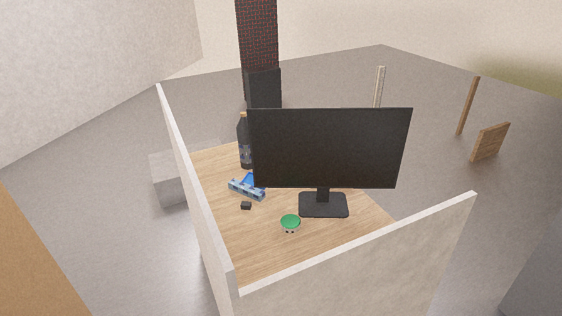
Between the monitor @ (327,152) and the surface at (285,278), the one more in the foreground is the surface at (285,278).
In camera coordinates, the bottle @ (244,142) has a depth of 1.53 metres.
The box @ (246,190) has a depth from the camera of 1.42 metres.
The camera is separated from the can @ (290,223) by 1.24 metres.
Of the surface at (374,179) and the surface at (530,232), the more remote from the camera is the surface at (530,232).
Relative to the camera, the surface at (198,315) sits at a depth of 1.80 metres.
